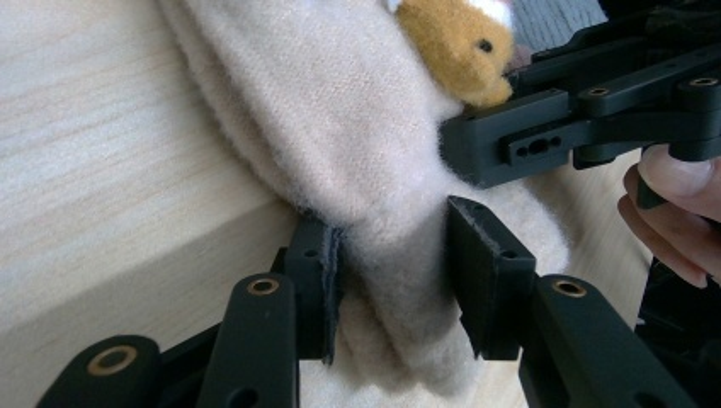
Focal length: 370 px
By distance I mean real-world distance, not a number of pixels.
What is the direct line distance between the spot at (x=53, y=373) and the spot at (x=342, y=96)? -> Straight line: 8.8 centimeters.
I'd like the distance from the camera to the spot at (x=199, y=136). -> Roughly 10.0 centimeters.
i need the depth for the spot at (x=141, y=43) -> It's about 9.7 centimeters away.
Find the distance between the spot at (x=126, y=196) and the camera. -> The camera is 8.6 centimeters from the spot at (x=126, y=196).
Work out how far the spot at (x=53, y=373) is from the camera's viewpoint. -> Its depth is about 7.1 centimeters.
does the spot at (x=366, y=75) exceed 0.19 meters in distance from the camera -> No
